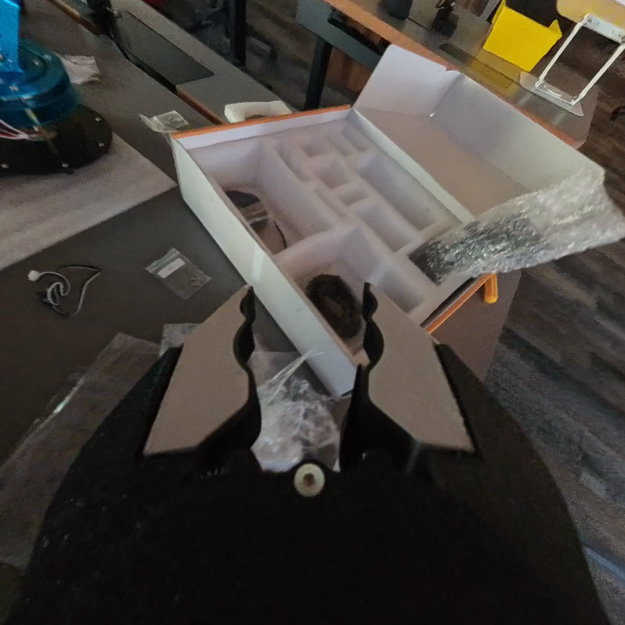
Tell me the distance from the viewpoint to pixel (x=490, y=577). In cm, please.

Around 4 cm.

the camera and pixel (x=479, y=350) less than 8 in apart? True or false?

False

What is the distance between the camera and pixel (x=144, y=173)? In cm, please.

Estimated at 37 cm.

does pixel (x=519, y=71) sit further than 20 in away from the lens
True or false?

True

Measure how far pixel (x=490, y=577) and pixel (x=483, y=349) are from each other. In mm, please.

Close to 397 mm.

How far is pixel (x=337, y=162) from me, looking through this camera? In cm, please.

It's 38 cm away.

